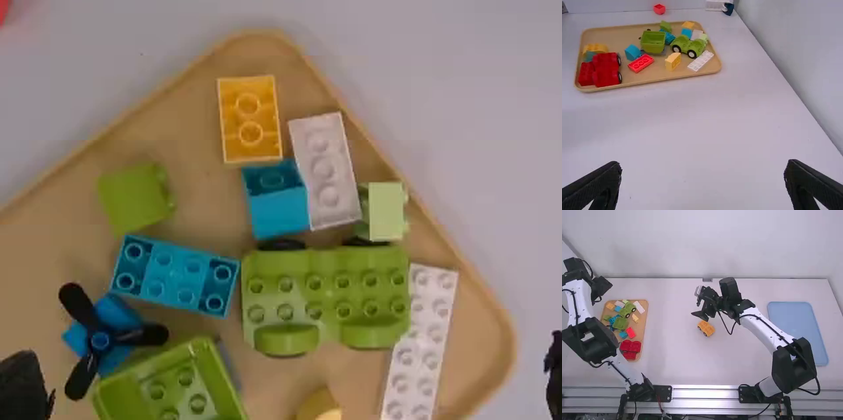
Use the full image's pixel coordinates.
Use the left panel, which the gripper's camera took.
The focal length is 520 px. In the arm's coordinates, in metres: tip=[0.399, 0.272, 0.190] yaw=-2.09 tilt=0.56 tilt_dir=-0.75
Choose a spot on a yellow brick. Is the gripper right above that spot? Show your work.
Yellow brick: at (248, 118)
Spot straight below the gripper: (247, 278)
Offset right in the image ≈ 0.001 m
Offset up in the image ≈ 0.089 m
Image right, in the arm's axes = (cos(yaw), sin(yaw)) = (cos(-2.09), sin(-2.09)) = (-0.496, -0.868)
Image up, in the arm's axes = (-sin(yaw), cos(yaw)) = (0.868, -0.496)
Move = offset right * image right + offset up * image up = 0.001 * (-0.496, -0.868) + 0.089 * (0.868, -0.496) = (0.077, -0.045) m
Goal = tip + move = (0.399, 0.272) + (0.077, -0.045) = (0.476, 0.227) m
Length of the move = sqrt(0.077^2 + (-0.045)^2) = 0.089 m
Lined up (within 0.02 m)? 0.089 >= 0.02, so no
